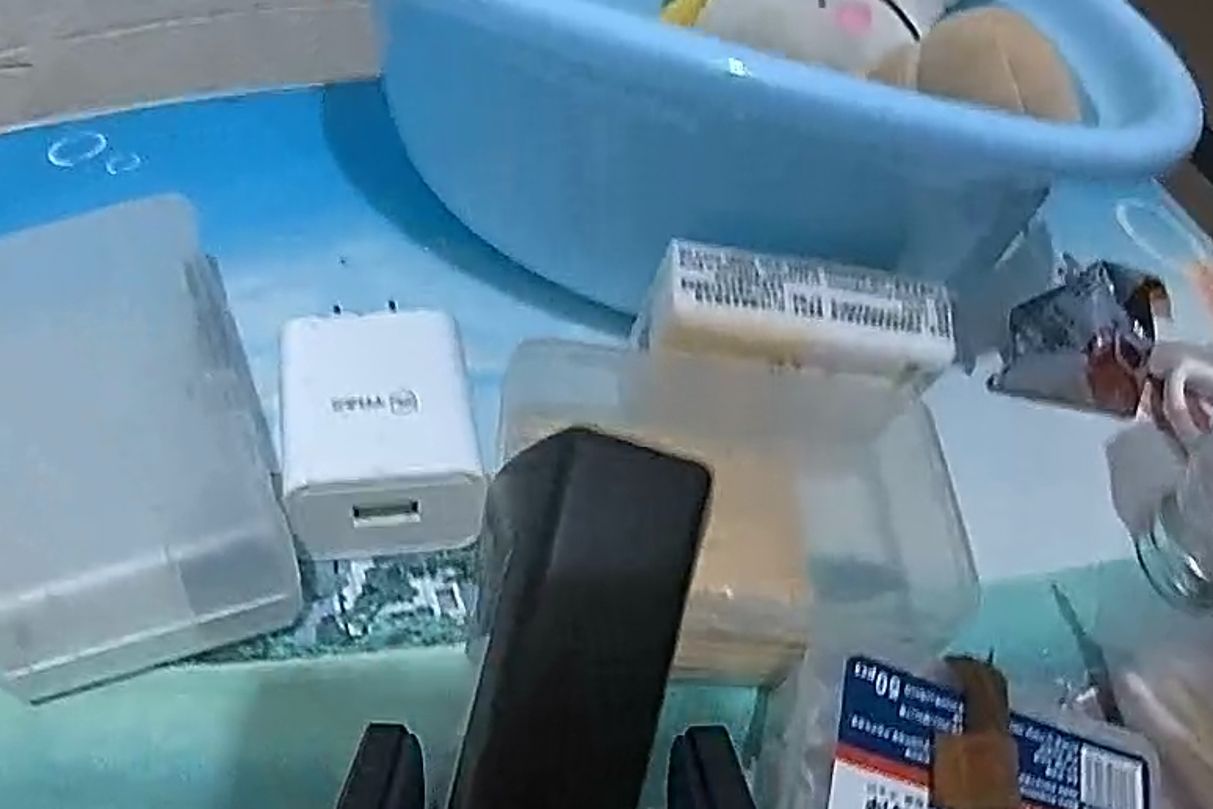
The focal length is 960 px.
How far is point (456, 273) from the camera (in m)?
0.249
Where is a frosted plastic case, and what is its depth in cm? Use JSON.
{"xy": [113, 446], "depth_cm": 16.4}
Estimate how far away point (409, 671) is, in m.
0.176
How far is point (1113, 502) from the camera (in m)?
0.228
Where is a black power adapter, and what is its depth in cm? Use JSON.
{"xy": [521, 806], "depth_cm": 8.8}
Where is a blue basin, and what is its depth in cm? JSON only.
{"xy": [536, 148], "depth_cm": 19.7}
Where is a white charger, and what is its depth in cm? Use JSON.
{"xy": [372, 430], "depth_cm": 17.8}
